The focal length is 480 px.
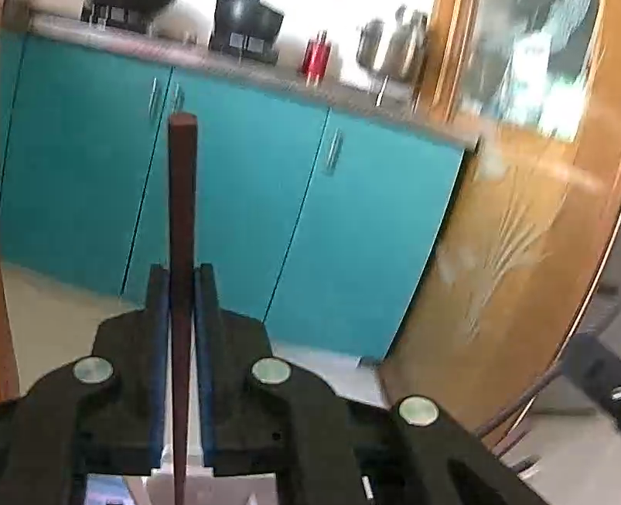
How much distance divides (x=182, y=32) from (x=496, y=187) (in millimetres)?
1106

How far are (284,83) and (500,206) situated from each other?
63.3 centimetres

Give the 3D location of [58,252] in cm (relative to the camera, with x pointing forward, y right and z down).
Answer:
(121.1, -70.5, 1.8)

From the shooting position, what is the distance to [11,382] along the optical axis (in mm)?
295

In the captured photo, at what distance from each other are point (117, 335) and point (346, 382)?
4.625ft

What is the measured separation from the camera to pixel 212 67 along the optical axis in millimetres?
1082

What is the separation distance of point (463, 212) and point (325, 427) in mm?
1316

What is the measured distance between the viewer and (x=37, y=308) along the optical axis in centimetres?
114.8

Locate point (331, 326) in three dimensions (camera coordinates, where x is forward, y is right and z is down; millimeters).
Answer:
(1440, 69, 225)

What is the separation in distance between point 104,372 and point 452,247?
132.6cm

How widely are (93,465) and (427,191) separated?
1.31 metres

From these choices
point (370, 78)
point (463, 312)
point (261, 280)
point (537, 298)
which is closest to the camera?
point (537, 298)

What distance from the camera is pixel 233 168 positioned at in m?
1.20

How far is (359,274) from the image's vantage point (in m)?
1.38

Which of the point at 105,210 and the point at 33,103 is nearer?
the point at 33,103

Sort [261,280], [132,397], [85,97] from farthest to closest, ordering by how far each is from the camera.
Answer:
1. [261,280]
2. [85,97]
3. [132,397]

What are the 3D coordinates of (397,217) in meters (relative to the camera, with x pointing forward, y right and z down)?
(1.327, 0.248, -0.090)

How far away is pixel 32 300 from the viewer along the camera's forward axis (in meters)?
1.17

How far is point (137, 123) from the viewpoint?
3.637 feet

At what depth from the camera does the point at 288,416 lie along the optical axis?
0.252 ft

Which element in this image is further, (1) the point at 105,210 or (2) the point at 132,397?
(1) the point at 105,210

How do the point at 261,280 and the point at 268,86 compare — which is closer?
the point at 268,86

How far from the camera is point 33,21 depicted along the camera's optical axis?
949mm
